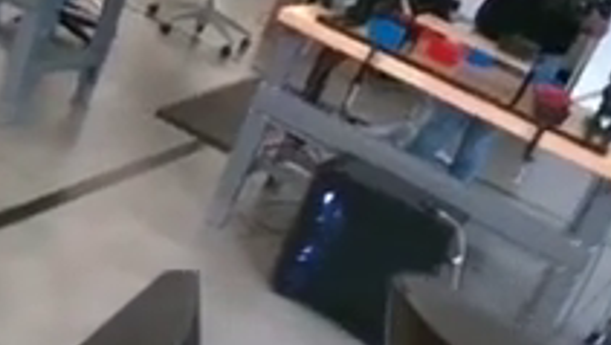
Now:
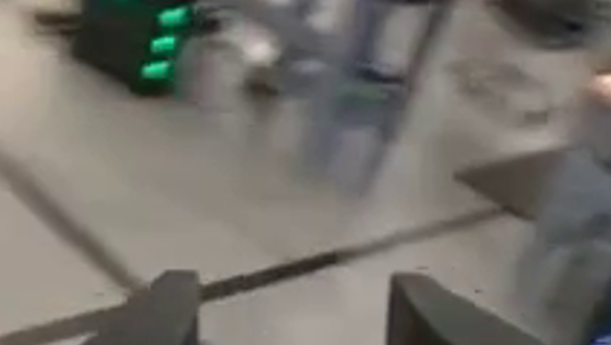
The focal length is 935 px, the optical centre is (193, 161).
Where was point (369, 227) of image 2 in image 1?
[77, 170]
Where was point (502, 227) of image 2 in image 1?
[202, 159]
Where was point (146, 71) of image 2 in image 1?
out of view
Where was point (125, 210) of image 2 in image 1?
out of view
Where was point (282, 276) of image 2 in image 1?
out of view
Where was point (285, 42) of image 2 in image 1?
out of view
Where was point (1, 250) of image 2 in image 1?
out of view
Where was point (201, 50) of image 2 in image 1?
out of view
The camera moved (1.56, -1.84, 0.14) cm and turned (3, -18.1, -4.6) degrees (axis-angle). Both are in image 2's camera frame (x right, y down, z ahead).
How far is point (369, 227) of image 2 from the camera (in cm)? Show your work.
In image 1: (77, 170)
Lens distortion: small
Without the rotation = (77, 170) rotated by (-3, 18.1, 4.6) degrees = (373, 222)
Shift in y = 222 − 227 = -5 px, too small to triangulate
Depth ≈ 323.3 cm
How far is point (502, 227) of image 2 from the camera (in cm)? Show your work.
In image 1: (202, 159)
Lens distortion: small
Without the rotation = (202, 159) rotated by (-3, 18.1, 4.6) degrees = (507, 223)
Shift in x = 507 − 502 = 5 px, too small to triangulate
Depth ≈ 355.9 cm
